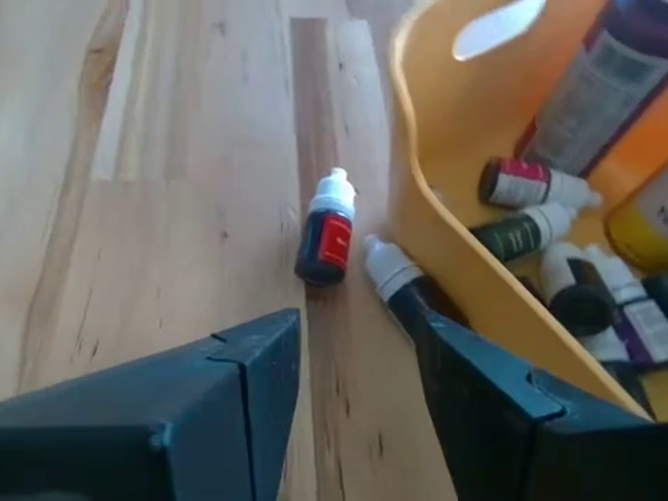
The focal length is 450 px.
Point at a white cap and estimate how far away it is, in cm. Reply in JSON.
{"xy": [336, 194], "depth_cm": 17.2}
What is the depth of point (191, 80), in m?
0.221
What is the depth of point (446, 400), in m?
0.087
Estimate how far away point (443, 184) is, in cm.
19.4
